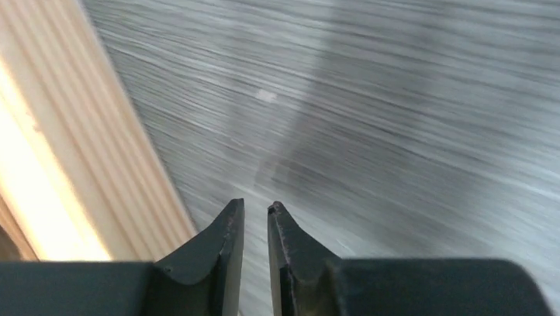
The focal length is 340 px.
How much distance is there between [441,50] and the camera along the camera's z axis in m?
0.11

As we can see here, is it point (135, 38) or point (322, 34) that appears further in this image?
point (135, 38)

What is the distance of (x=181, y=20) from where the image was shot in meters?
0.14

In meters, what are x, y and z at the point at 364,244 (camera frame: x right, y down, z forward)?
(0.035, 0.036, 0.140)

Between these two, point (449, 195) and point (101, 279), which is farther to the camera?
point (449, 195)

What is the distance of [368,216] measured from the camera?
135mm

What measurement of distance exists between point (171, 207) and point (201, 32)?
0.290 feet

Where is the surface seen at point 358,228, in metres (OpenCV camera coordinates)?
(0.032, 0.029, 0.139)

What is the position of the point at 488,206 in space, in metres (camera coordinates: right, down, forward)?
(0.070, 0.016, 0.115)

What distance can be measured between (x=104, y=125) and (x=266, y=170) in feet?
0.26

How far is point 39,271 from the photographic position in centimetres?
3.2

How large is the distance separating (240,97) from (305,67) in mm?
32

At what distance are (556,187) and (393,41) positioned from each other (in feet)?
0.22

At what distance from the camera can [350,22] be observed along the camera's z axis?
0.381 ft

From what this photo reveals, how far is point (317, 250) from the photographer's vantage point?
8.7 centimetres

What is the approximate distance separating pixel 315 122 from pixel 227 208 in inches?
1.87

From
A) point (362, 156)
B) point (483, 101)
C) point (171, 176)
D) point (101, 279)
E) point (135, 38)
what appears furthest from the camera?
point (171, 176)

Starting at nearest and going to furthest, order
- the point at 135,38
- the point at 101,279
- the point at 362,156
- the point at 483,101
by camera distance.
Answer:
the point at 101,279 < the point at 483,101 < the point at 362,156 < the point at 135,38

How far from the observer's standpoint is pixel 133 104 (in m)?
0.17

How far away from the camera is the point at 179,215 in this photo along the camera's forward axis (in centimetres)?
17.5

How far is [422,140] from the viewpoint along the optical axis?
0.12 meters

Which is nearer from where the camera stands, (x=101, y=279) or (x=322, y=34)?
(x=101, y=279)

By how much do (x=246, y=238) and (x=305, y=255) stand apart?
0.304 feet
